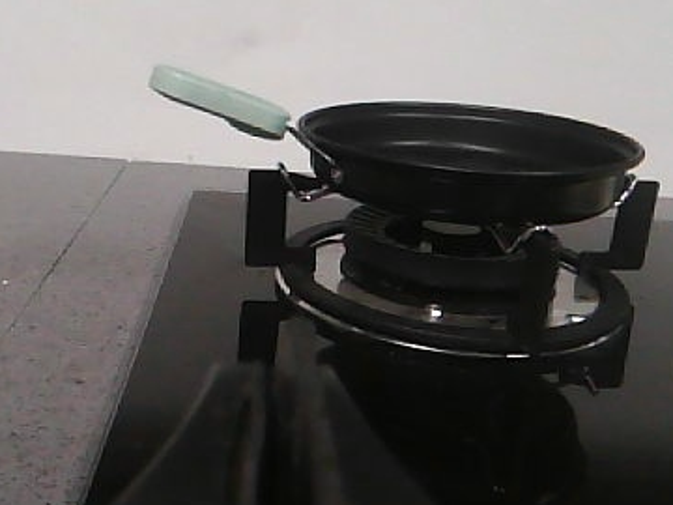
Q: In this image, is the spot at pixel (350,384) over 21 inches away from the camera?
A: No
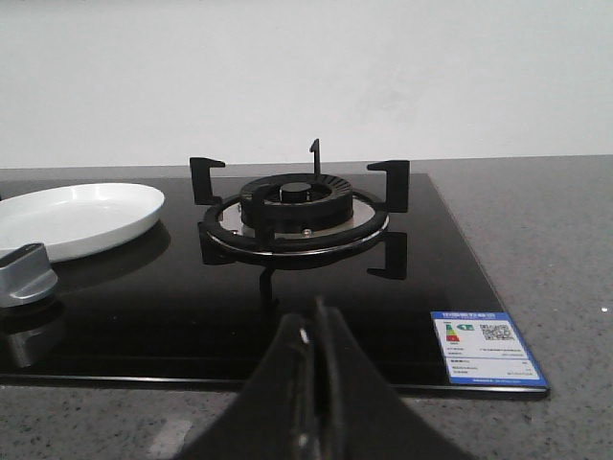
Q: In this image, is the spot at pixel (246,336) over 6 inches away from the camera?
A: Yes
